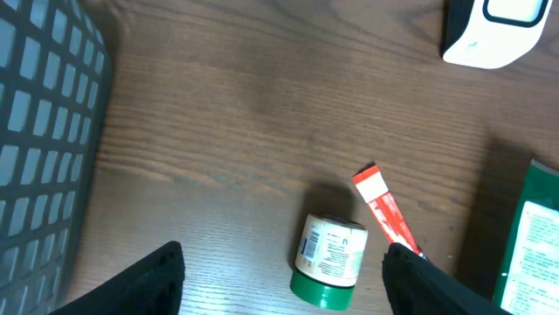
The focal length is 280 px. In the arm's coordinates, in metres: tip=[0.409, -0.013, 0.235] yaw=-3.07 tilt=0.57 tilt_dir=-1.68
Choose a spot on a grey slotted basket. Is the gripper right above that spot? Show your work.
Grey slotted basket: pixel (55, 62)
Going straight down, the gripper lands at: (256, 207)
Gap right in the image ≈ -0.158 m
Gap up in the image ≈ 0.115 m
Image right, in the arm's axes = (cos(yaw), sin(yaw)) = (cos(-3.07), sin(-3.07)) = (-0.997, -0.072)
Image up, in the arm's axes = (-sin(yaw), cos(yaw)) = (0.072, -0.997)
Move = gap right · image right + gap up · image up = -0.158 · (-0.997, -0.072) + 0.115 · (0.072, -0.997) = (0.166, -0.103) m
Target = tip + move = (0.409, -0.013) + (0.166, -0.103) = (0.575, -0.116) m
Distance to move = √(0.166² + (-0.103)²) = 0.195 m
Lined up (within 0.02 m)? 0.195 ≥ 0.02, so no
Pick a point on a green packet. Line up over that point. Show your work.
Green packet: pixel (527, 289)
Going straight down, the gripper lands at: (256, 207)
Gap right in the image ≈ 0.275 m
Gap up in the image ≈ -0.077 m
Image right, in the arm's axes = (cos(yaw), sin(yaw)) = (cos(-3.07), sin(-3.07)) = (-0.997, -0.072)
Image up, in the arm's axes = (-sin(yaw), cos(yaw)) = (0.072, -0.997)
Move = gap right · image right + gap up · image up = 0.275 · (-0.997, -0.072) + (-0.077) · (0.072, -0.997) = (-0.280, 0.057) m
Target = tip + move = (0.409, -0.013) + (-0.280, 0.057) = (0.129, 0.044) m
Distance to move = √((-0.280)² + 0.057²) = 0.286 m
Already lined up (within 0.02 m)? 0.286 ≥ 0.02, so no
